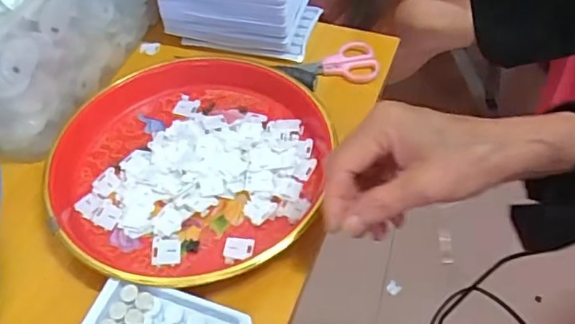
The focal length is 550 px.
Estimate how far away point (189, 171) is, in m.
0.43
